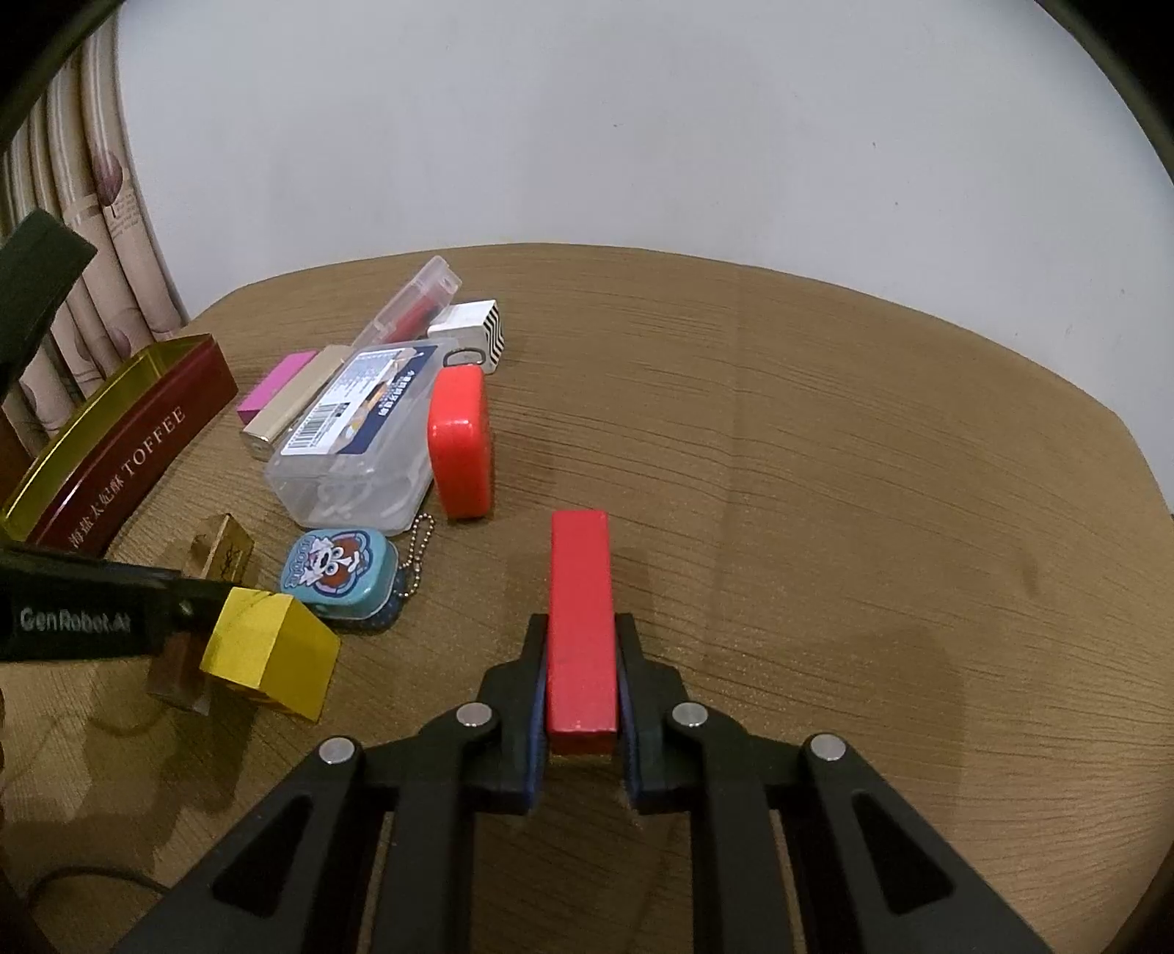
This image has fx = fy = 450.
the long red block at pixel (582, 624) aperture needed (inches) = 0.6
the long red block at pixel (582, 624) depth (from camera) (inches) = 3.8
